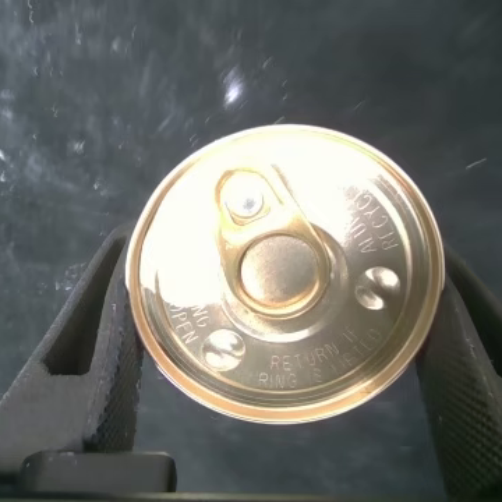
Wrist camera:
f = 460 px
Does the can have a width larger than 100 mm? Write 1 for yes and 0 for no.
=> 0
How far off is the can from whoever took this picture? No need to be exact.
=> 98 mm
